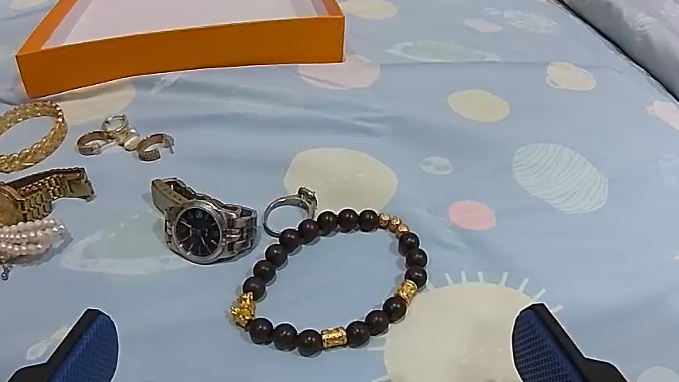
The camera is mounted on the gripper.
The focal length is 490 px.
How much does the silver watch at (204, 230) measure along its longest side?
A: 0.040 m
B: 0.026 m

A: 0.040 m

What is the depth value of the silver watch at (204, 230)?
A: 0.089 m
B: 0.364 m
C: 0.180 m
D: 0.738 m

C: 0.180 m

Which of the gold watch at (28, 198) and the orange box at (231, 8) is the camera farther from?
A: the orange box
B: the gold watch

A: the orange box

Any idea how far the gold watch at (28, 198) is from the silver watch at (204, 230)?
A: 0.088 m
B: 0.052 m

A: 0.088 m

